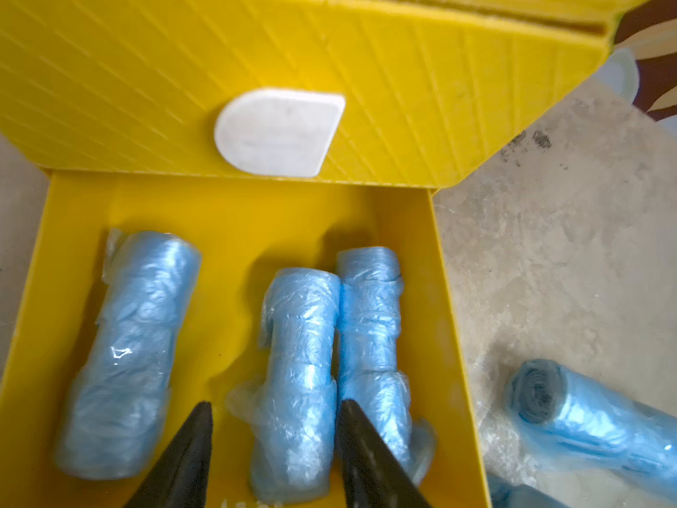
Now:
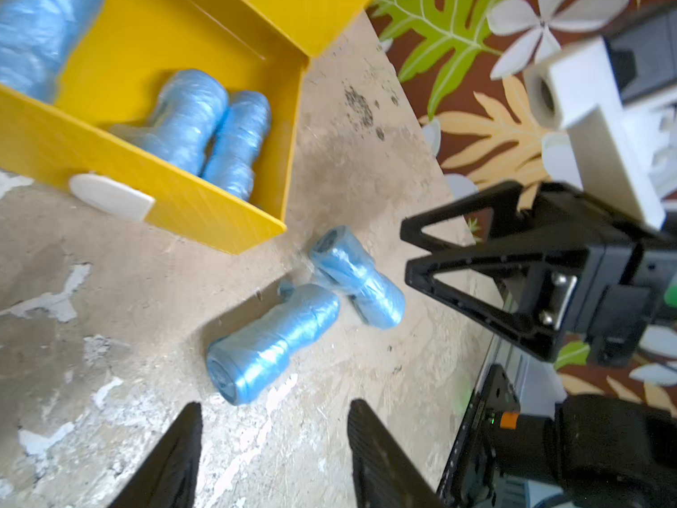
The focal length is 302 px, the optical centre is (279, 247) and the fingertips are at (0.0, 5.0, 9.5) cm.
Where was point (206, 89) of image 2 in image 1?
[311, 297]
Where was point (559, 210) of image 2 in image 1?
out of view
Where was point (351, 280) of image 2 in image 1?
[603, 450]
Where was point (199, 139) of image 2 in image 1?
[322, 374]
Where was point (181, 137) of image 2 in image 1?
[302, 392]
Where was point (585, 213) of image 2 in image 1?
out of view
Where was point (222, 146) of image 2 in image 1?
[351, 354]
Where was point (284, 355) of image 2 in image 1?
out of view
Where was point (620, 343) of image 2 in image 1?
out of view
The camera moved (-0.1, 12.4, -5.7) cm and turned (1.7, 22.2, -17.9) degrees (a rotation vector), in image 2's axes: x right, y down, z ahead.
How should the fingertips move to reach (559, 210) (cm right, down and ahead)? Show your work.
Match in image 1: out of view, so can't triangulate
Depth ≈ 16.4 cm
Right of the camera = (x − centre x) × depth ÷ focal length = (559 − 279) × 16.4 ÷ 302 = 15.2 cm
Down from the camera = (y − centre y) × depth ÷ focal length = (210 − 247) × 16.4 ÷ 302 = -2.0 cm
Offset = (right, down, depth) − fingertips = (15.2, -2.0, 16.4) − (0.0, 5.0, 9.5) = (15.2, -7.0, 6.9) cm
Between the fingers? no
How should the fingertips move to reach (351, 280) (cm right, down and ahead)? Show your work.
Match in image 1: (603, 450)
Lens distortion: small
Corrected for the turn = (603, 450) rotated by (-1.7, -22.2, 17.9) degrees = (367, 471)
Shift in y = 471 − 280 = 191 px
Pixels from centre = 471 − 247 = 224 px
Depth = (focal length × move down − pixels from centre × move ahead) ÷ shift = (302 × 12.4 − 224 × (-5.7)) ÷ 191 = (3744.8 − (-1276.8)) ÷ 191 = 5021.6 ÷ 191 = 26.3 cm
Right of the camera ≈ 6.3 cm
Down from the camera ≈ 2.7 cm
Offset = (right, down, depth) − fingertips = (6.3, 2.7, 26.3) − (0.0, 5.0, 9.5) = (6.3, -2.3, 16.8) cm
Between the fingers? no
